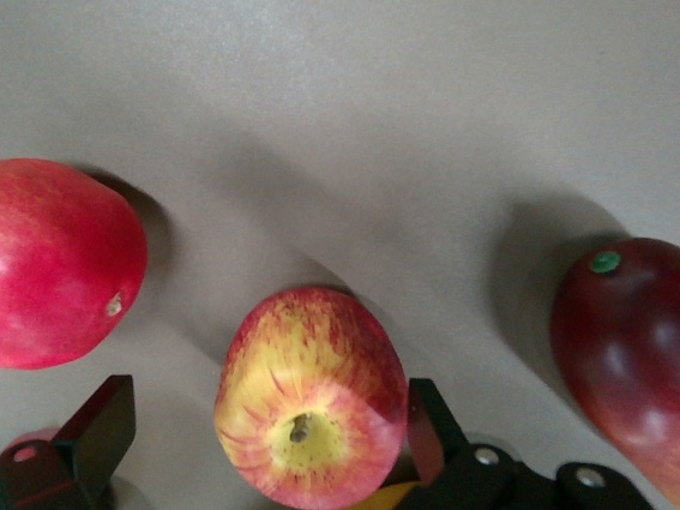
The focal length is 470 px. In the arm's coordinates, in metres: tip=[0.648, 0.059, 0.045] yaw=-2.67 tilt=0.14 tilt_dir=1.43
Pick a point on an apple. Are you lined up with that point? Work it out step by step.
Apple: at (312, 396)
Going straight down, the gripper lands at: (270, 402)
Gap right in the image ≈ 0.015 m
Gap up in the image ≈ 0.012 m
Image right, in the arm's axes = (cos(yaw), sin(yaw)) = (cos(-2.67), sin(-2.67)) = (-0.891, -0.454)
Image up, in the arm's axes = (-sin(yaw), cos(yaw)) = (0.454, -0.891)
Move = gap right * image right + gap up * image up = 0.015 * (-0.891, -0.454) + 0.012 * (0.454, -0.891) = (-0.008, -0.018) m
Goal = tip + move = (0.648, 0.059) + (-0.008, -0.018) = (0.640, 0.041) m
Distance to move = sqrt((-0.008)^2 + (-0.018)^2) = 0.01970 m
Lined up (within 0.02 m)? 0.01970 < 0.02, so yes
